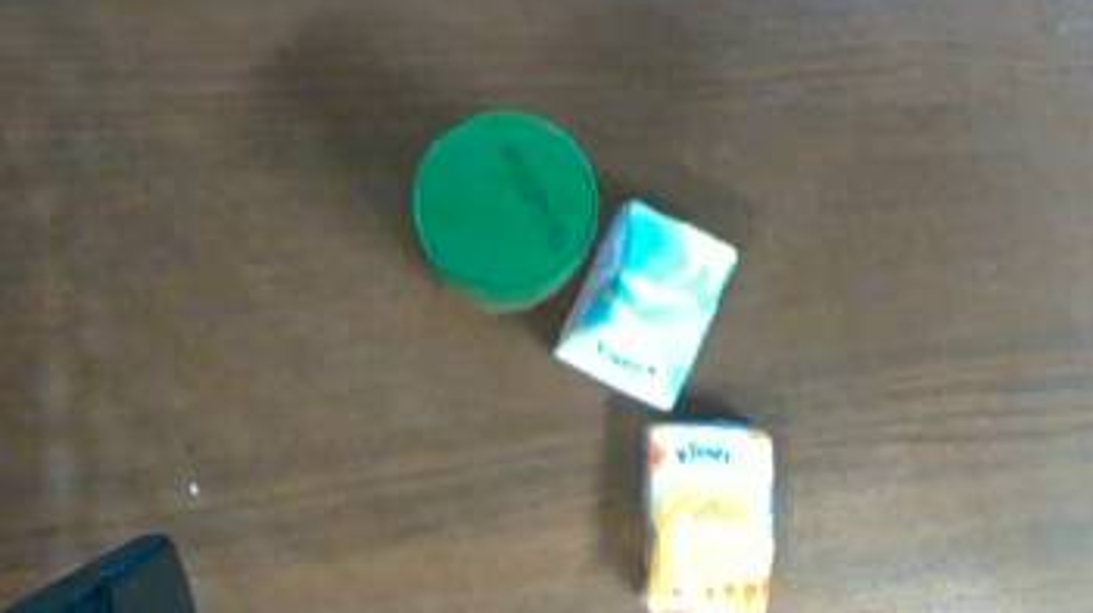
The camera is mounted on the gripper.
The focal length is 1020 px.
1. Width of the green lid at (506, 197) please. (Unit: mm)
63 millimetres.
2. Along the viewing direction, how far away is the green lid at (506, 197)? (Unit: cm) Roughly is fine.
36 centimetres.
